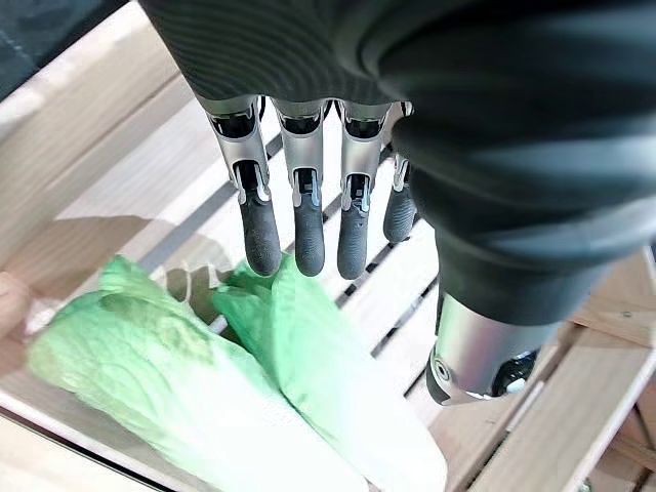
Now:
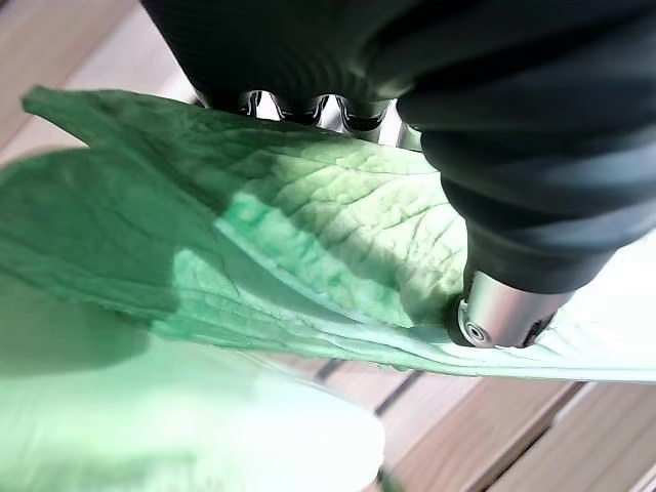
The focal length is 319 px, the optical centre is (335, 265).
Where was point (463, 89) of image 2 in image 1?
on the gripper
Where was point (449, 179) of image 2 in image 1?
on the gripper
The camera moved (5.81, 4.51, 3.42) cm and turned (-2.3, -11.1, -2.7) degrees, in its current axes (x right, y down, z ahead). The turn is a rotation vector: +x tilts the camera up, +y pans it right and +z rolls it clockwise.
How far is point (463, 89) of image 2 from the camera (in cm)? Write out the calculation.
Match in image 1: it moves with the camera, so can't triangulate
Estimated depth ≈ 5.1 cm
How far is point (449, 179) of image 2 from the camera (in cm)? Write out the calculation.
Match in image 1: it moves with the camera, so can't triangulate
Estimated depth ≈ 6.7 cm
